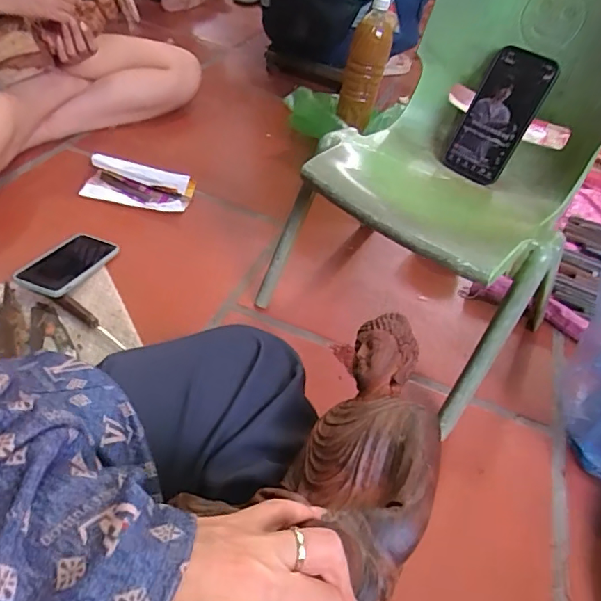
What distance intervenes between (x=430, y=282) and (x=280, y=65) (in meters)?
0.88

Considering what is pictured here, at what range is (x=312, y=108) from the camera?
1.04m

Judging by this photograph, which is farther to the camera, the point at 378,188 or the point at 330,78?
the point at 330,78

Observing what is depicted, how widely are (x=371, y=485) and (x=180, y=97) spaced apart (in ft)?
3.37

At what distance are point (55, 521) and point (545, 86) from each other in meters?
0.66

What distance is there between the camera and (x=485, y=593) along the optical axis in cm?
52.1

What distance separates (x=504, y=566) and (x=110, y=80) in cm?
112.4

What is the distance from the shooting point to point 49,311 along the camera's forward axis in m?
0.71

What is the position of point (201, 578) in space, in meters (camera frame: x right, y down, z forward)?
(-0.037, 0.105, 0.188)

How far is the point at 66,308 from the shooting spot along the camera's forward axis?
2.332 feet

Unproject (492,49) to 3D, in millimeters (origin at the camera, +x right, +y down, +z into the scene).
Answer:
(247, -324, 639)

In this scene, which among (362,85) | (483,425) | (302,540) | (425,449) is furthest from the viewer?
(362,85)

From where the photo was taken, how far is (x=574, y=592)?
53.3 centimetres

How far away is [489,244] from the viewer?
20.69 inches

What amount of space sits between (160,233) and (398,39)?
0.85 meters

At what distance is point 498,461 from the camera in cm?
63.3

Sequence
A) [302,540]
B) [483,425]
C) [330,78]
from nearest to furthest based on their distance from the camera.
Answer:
[302,540]
[483,425]
[330,78]

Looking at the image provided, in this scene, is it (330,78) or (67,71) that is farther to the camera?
(330,78)

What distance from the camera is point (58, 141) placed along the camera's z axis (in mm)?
1003

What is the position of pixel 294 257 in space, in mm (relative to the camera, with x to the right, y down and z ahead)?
(-10, -75, 859)

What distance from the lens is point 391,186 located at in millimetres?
594

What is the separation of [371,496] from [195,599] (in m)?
0.18
